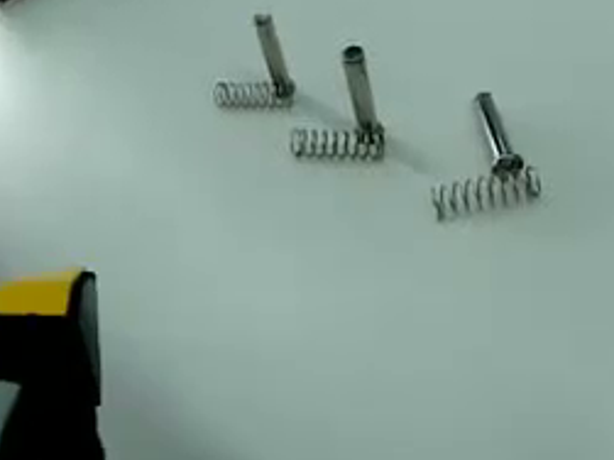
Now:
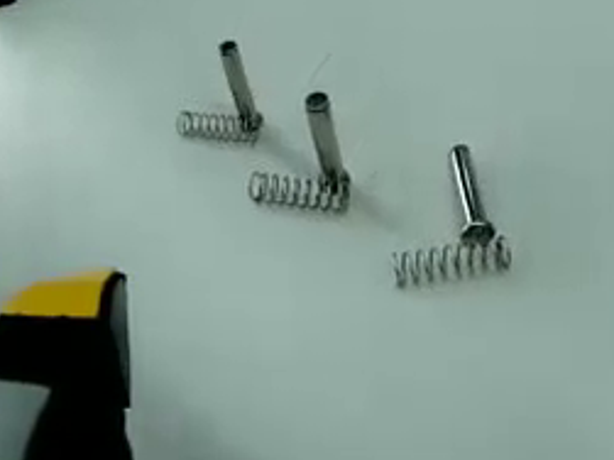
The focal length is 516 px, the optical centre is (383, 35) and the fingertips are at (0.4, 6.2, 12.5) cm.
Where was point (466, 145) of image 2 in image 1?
[488, 93]
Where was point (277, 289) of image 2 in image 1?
[322, 233]
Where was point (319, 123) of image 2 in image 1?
[355, 75]
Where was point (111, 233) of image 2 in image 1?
[152, 202]
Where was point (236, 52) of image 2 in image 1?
[270, 24]
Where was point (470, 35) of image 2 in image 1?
[483, 2]
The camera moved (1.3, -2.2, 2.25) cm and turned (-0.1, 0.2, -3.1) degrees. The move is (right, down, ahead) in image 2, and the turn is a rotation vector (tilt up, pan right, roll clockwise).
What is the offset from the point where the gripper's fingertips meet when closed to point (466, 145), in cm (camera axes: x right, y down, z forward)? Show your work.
Same point in image 1: (488, 93)
Lens distortion: small
With the camera's turn undone = (488, 93) rotated by (0.1, -0.2, 3.1) degrees = (483, 98)
Disparity in y = 98 - 145 = -47 px
Pixels from centre = 98 - 35 = 63 px
Depth = (focal length * move down - pixels from centre * move ahead) / disparity = (516 * (-2.2) - 63 * 2.25) / (-47) = (-1135.2 - 141.75) / (-47) = -1276.95 / (-47) = 27.2 cm
Right of the camera: about 4.5 cm
Down from the camera: about 6.0 cm
Offset = (right, down, depth) - fingertips = (4.5, 6.0, 27.2) - (0.4, 6.2, 12.5) = (4.1, -0.2, 14.7) cm
Would the fingertips close on that exact spot? no
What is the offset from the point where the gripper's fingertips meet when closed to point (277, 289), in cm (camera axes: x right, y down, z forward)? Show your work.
Same point in image 1: (322, 233)
Lens distortion: too large to triangulate
Depth by eye: about 21.0 cm
Right of the camera: about -4.8 cm
Down from the camera: about 11.6 cm
Offset = (right, down, depth) - fingertips = (-4.8, 11.6, 21.0) - (0.4, 6.2, 12.5) = (-5.2, 5.4, 8.5) cm
Would the fingertips close on that exact spot? no
